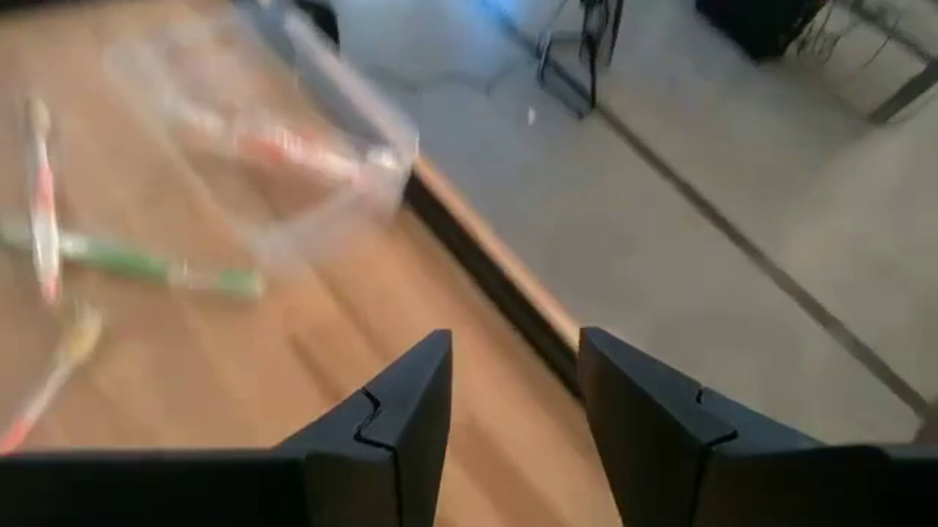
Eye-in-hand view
Test item: indicate whether the green-accented toothbrush is located left or right of the gripper.
Left.
How far should I advance the hand so its fingertips are level with the green-accented toothbrush?
About 0.21 metres.
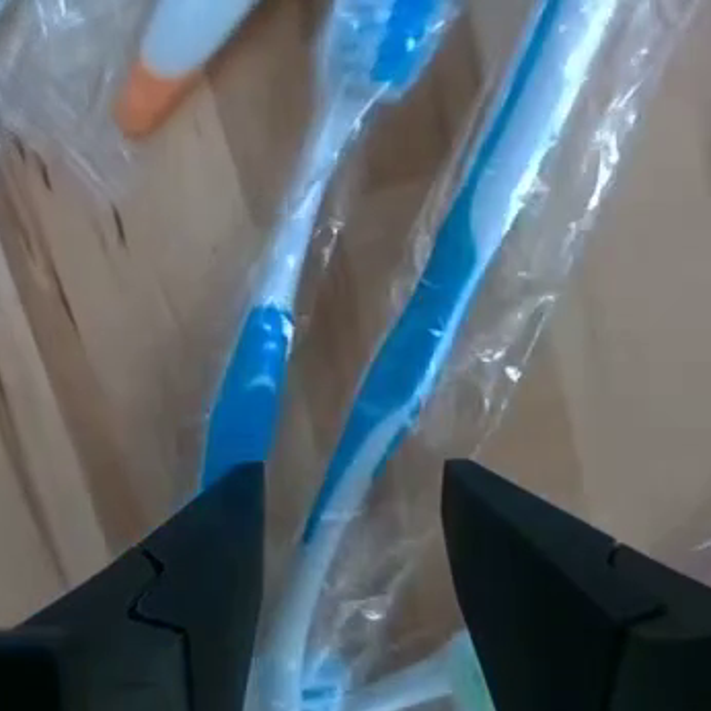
Test item: indicate whether the blue toothbrush located at (568, 29) is located left or right of the gripper.
Right.
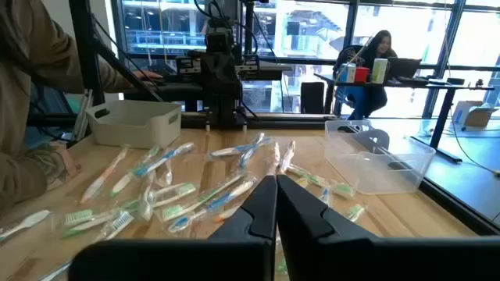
Test item: indicate whether the white bin located at (380, 172) is located left or right of the gripper.
Right.
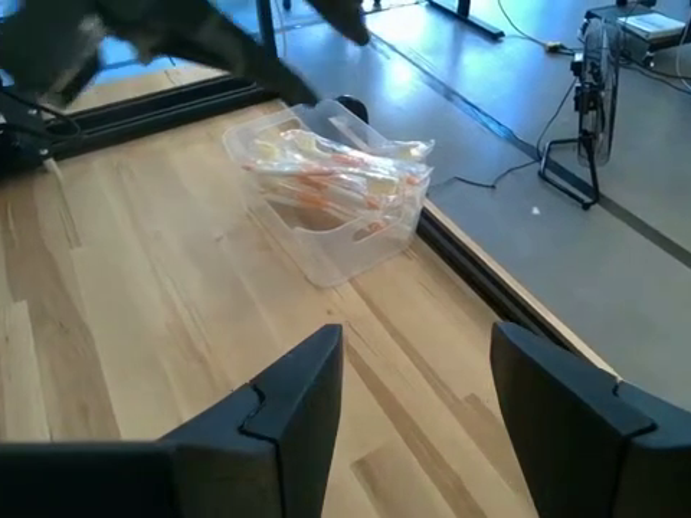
Test item: indicate whether the white bin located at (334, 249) is located left or right of the gripper.
Left.
